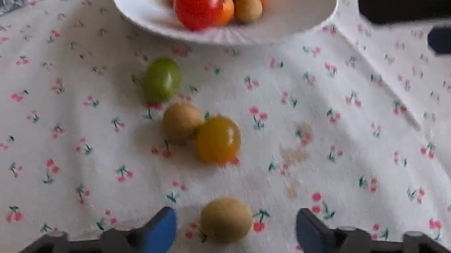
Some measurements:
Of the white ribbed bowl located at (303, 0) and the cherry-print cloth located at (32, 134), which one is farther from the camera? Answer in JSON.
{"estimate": "white ribbed bowl"}
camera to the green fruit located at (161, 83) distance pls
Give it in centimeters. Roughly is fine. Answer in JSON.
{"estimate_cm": 21}
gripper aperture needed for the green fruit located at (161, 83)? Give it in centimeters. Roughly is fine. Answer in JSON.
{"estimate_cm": 3}
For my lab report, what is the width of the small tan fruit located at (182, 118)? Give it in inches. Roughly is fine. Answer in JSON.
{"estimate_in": 1}
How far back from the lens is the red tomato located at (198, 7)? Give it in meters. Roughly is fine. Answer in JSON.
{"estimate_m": 0.22}
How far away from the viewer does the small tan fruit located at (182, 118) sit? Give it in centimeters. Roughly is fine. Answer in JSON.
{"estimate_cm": 20}
